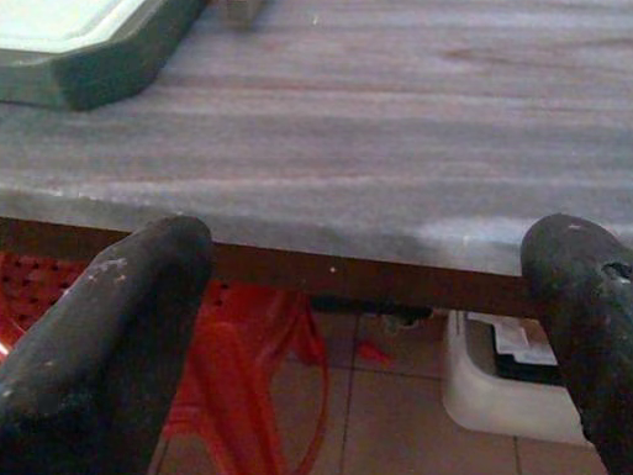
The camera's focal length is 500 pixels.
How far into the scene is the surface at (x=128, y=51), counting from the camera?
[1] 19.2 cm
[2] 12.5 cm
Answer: [1]
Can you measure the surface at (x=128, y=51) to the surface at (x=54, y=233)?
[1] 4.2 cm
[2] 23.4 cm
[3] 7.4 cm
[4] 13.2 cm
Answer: [3]
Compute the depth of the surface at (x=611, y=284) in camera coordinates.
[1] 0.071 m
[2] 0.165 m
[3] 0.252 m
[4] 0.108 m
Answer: [1]
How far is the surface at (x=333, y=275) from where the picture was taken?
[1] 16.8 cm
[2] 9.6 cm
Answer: [1]
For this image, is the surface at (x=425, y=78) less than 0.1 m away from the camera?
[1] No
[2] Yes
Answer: [1]
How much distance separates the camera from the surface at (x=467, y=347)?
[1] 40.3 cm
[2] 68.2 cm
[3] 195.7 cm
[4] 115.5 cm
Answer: [2]
